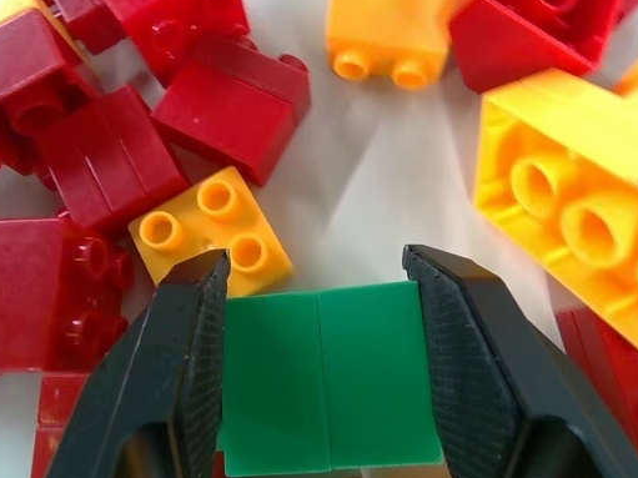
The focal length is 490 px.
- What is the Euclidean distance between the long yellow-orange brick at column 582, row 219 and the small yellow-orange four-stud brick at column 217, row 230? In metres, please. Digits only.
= 0.074
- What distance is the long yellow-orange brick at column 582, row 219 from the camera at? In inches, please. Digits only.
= 3.7
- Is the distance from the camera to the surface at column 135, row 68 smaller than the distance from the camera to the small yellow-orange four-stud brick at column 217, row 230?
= No.
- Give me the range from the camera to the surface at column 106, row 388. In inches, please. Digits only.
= 2.4
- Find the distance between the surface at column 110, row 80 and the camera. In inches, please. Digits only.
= 5.1
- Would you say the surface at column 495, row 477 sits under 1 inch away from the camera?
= No.
